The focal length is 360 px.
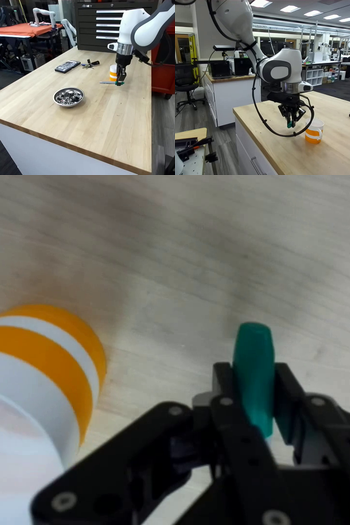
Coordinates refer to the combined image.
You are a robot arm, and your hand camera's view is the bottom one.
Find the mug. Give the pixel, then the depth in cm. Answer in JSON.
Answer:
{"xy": [35, 342], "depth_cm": 14.5}

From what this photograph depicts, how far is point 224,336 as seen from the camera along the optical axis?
18.9 centimetres

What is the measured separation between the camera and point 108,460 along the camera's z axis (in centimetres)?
9.6

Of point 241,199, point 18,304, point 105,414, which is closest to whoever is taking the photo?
point 241,199

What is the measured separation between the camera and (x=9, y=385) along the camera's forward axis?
0.12 meters

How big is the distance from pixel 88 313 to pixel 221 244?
7.6cm

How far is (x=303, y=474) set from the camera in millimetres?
93

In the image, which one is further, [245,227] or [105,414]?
[105,414]

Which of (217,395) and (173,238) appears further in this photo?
(173,238)

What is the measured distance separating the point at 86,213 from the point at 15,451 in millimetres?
119

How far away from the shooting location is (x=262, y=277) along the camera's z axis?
175mm

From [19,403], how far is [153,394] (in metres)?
0.10

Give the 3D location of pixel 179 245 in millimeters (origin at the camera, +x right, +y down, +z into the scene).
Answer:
(2, -50, 171)

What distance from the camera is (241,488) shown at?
0.08m

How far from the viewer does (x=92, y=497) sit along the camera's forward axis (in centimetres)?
8.3

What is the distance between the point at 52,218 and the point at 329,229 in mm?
129

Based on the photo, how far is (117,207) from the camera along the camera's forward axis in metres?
0.17

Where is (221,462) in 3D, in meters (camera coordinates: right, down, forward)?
(0.013, 0.033, 0.102)

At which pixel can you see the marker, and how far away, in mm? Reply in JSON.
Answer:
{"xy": [255, 345], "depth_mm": 153}
